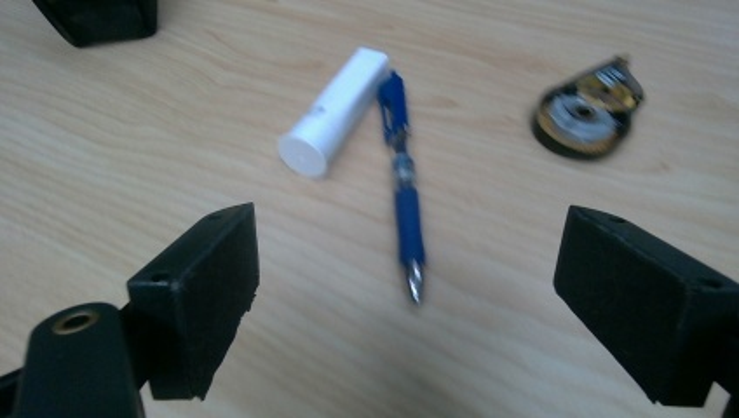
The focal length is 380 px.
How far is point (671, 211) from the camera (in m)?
0.185
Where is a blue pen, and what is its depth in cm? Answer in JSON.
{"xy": [391, 94], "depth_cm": 21.7}
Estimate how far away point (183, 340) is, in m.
0.064
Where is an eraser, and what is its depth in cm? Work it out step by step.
Location: (311, 143)
Edges: (317, 97), (357, 123)
Size in the image = sqrt((357 - 317)^2 + (123 - 97)^2) = 48 px
True size: about 2.4 cm
Depth = focal length * true size / size in the image = 380 * 2.4 / 48 = 19.0 cm
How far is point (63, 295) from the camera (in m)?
0.159
